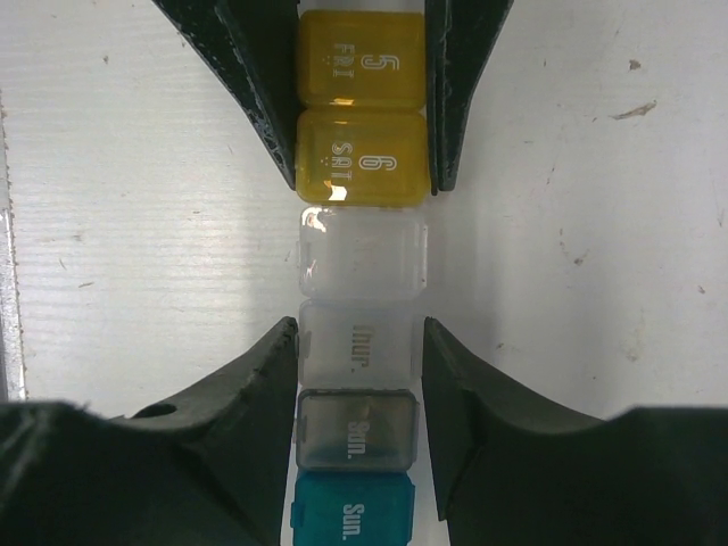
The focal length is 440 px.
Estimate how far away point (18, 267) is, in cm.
16.7
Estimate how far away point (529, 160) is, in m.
0.160
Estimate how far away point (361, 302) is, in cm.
14.3
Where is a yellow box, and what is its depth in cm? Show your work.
Pixel: (362, 158)
Endpoints: (297, 154), (427, 160)
Span in pixels = sqrt((427 - 297)^2 + (160 - 154)^2) = 130 px
Physical span: about 4.0 cm
Depth = focal length * physical span / span in pixels = 440 * 4.0 / 130 = 13.5 cm
